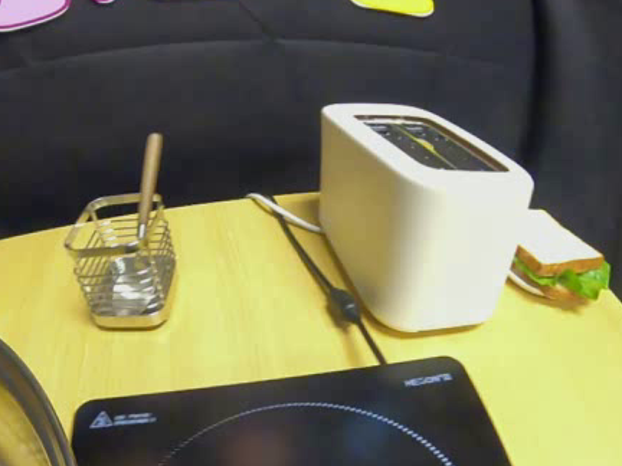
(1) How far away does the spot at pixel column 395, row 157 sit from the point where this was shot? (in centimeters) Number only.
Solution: 35.9
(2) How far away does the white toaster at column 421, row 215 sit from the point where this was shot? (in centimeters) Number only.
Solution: 33.7
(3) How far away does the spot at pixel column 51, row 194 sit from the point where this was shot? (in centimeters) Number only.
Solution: 64.6
